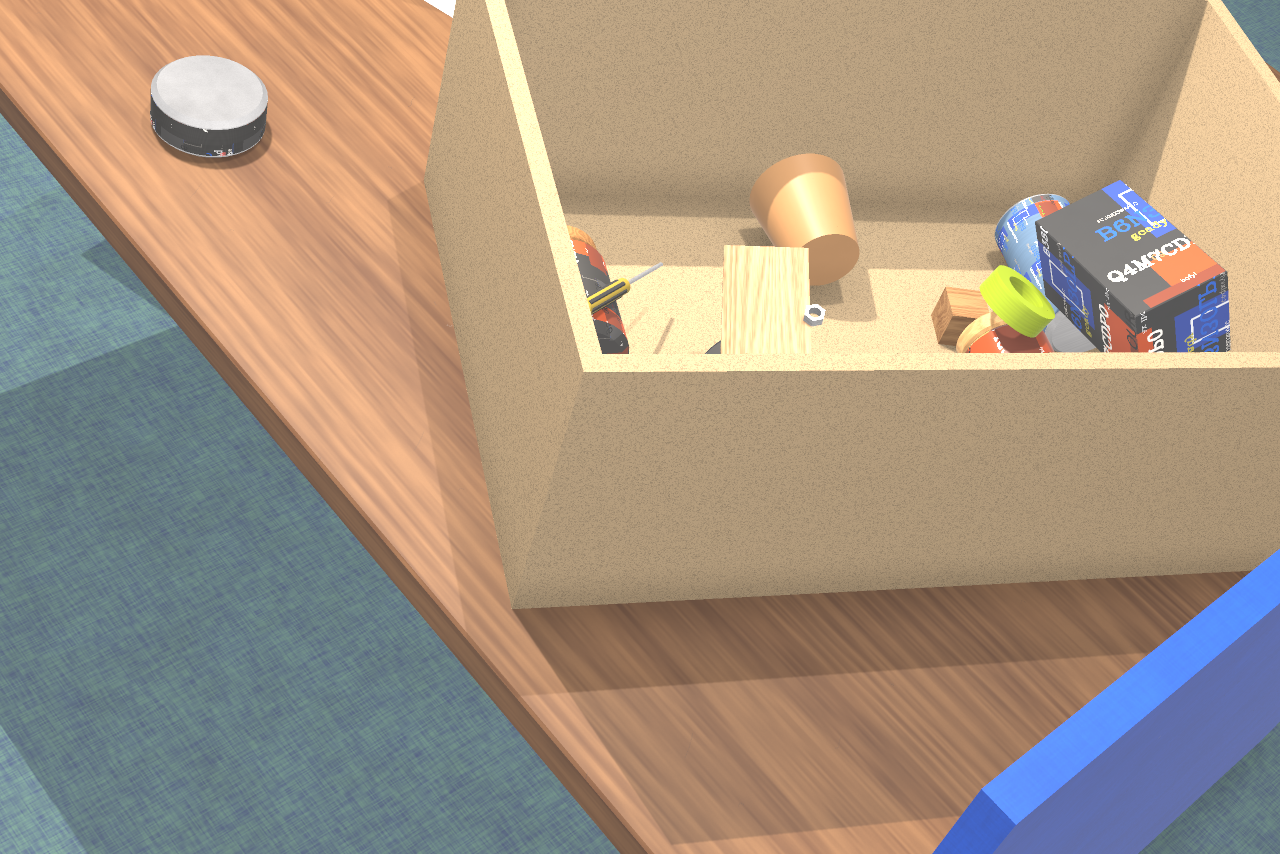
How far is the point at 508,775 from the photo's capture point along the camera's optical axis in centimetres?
179.1

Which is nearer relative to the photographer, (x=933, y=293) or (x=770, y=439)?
(x=770, y=439)

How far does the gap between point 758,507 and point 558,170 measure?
15.56 inches

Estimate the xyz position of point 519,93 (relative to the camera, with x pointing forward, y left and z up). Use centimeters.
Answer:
(103.7, 7.4, 20.5)

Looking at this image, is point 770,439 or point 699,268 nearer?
point 770,439

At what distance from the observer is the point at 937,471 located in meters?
1.038

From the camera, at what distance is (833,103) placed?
1.312 metres

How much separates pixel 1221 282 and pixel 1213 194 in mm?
188

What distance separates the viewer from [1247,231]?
4.183 ft

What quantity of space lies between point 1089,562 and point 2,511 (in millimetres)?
1231

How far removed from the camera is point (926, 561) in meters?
1.117

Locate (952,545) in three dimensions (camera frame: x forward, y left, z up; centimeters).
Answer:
(110.9, -20.6, -7.8)

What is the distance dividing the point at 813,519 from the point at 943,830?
203 mm

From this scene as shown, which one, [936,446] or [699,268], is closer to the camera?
[936,446]

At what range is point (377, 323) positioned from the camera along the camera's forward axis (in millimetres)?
1187

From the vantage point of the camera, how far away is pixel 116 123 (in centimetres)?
126.0

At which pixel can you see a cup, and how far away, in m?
[808, 213], 1.270 m

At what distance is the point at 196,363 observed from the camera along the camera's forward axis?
2065 mm

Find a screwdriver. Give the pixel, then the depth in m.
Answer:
(614,291), 1.143 m
